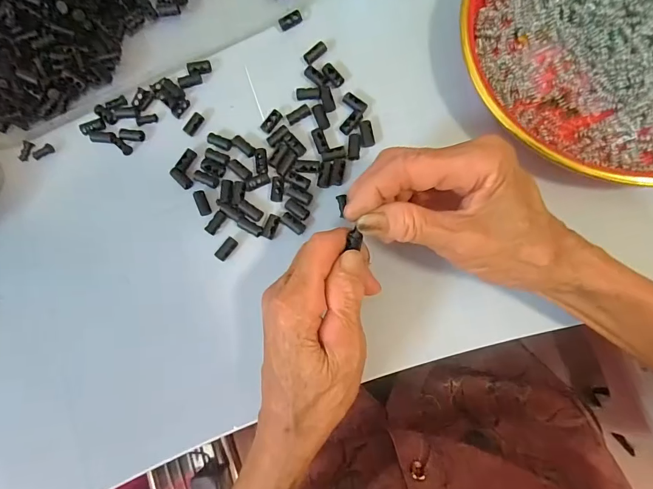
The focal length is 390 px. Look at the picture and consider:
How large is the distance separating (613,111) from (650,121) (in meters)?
0.022

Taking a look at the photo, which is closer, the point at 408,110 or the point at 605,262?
the point at 605,262

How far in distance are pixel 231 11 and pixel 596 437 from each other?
1.647 feet

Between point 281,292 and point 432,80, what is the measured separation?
20.0 cm

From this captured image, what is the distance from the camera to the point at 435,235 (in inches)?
7.94

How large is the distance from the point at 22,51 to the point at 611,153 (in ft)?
1.405

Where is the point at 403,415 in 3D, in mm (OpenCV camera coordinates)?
(74, 167, 378)

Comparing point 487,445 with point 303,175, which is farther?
point 487,445

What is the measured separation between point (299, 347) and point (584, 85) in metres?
0.258

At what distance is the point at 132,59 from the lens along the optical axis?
30.7cm

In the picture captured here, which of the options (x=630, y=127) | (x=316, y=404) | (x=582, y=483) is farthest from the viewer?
(x=582, y=483)

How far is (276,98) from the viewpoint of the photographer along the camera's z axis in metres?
0.302

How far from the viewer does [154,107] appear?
0.999ft

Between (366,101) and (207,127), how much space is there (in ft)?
0.409

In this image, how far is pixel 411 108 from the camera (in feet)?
0.955

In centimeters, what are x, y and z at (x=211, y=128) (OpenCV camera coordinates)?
(-9.1, -9.0, 29.7)

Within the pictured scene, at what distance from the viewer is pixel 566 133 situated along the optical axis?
0.268m

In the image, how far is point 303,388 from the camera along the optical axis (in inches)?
7.82

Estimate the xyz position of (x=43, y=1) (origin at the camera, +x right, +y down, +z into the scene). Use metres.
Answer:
(-0.218, -0.187, 0.287)

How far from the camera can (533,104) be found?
273mm

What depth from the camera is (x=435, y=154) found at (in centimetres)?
20.2

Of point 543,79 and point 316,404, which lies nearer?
point 316,404

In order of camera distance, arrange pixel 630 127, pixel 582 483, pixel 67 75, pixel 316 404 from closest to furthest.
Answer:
pixel 316 404 < pixel 630 127 < pixel 67 75 < pixel 582 483
